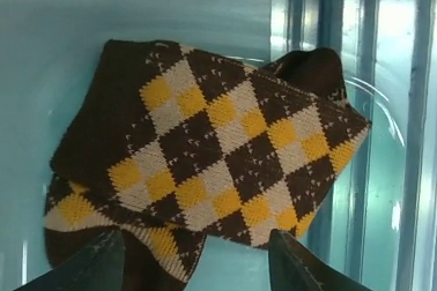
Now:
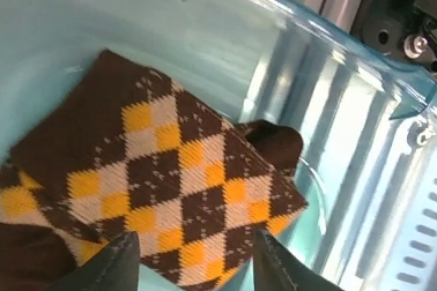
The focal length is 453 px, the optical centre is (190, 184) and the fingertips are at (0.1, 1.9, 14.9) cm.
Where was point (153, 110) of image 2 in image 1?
[168, 80]
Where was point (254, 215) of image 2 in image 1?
[312, 152]
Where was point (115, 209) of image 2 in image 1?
[162, 189]
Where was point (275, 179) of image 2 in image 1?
[321, 107]
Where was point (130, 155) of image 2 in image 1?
[159, 132]
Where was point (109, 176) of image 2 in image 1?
[145, 158]
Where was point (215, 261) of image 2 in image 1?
[284, 211]
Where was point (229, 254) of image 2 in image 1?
[297, 200]
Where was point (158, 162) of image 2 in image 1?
[190, 130]
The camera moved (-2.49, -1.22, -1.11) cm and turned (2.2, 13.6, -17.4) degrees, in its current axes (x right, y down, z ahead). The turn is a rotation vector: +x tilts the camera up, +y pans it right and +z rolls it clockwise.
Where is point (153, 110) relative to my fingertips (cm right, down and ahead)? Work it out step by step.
Match in image 1: (168, 80)
Lens distortion: small
Corrected for the turn = (168, 80) rotated by (-2.2, -13.6, 17.4) degrees = (90, 77)
Parallax in x = 90 - 153 = -63 px
Pixels from centre = 90 - 190 = -100 px
Depth = (focal length * move right - pixels from centre * move ahead) / parallax = (453 * (-2.49) - (-100) * (-1.11)) / (-63) = (-1127.97 - 111) / (-63) = -1238.97 / (-63) = 19.7 cm
Right of the camera = (x - centre x) * depth / focal length = (153 - 190) * 19.7 / 453 = -1.6 cm
Down from the camera = (y - centre y) * depth / focal length = (110 - 184) * 19.7 / 453 = -3.2 cm
From the fingertips = (right, down, depth) - fingertips = (-1.6, -3.2, 19.7) - (0.1, 1.9, 14.9) = (-1.7, -5.1, 4.8) cm
Between the fingers? no
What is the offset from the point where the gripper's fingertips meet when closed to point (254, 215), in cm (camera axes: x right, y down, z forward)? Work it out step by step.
Match in image 1: (312, 152)
Lens distortion: small
Corrected for the turn = (312, 152) rotated by (-2.2, -13.6, 17.4) degrees = (204, 191)
Parallax in x = 204 - 254 = -50 px
Pixels from centre = 204 - 190 = 14 px
Depth = (focal length * move right - pixels from centre * move ahead) / parallax = (453 * (-2.49) - 14 * (-1.11)) / (-50) = (-1127.97 - (-15.54)) / (-50) = -1112.43 / (-50) = 22.2 cm
Right of the camera = (x - centre x) * depth / focal length = (254 - 190) * 22.2 / 453 = 3.1 cm
Down from the camera = (y - centre y) * depth / focal length = (215 - 184) * 22.2 / 453 = 1.5 cm
From the fingertips = (right, down, depth) - fingertips = (3.1, 1.5, 22.2) - (0.1, 1.9, 14.9) = (3.0, -0.4, 7.3) cm
Between the fingers? no
